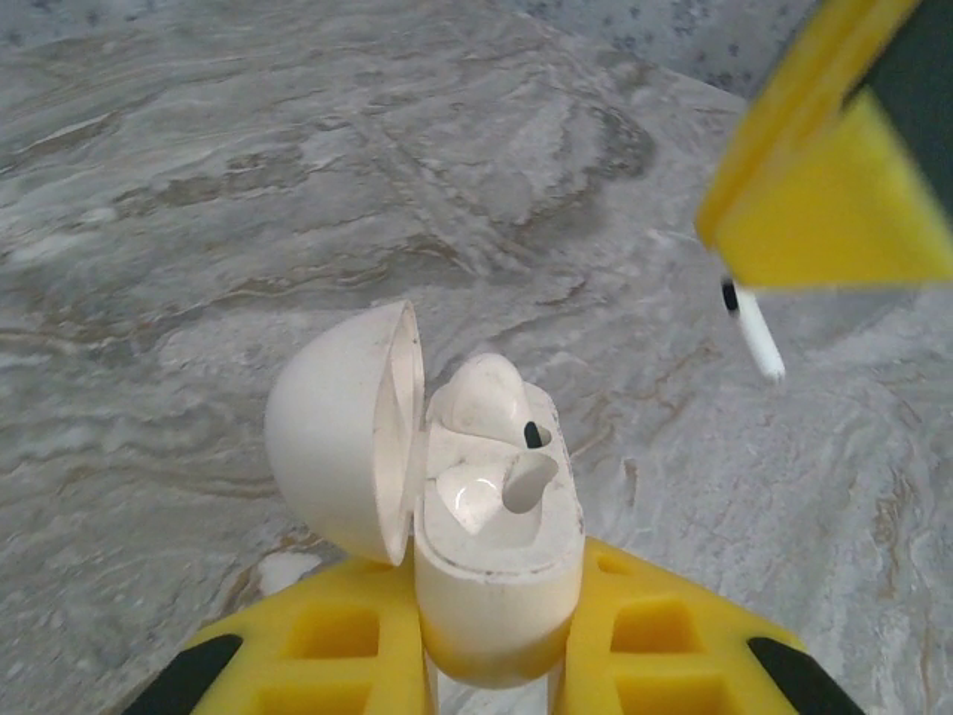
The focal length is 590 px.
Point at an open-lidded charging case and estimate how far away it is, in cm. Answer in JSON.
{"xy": [474, 469], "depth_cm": 7.4}
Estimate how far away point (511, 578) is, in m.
0.060
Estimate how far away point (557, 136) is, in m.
0.455
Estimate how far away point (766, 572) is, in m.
0.243
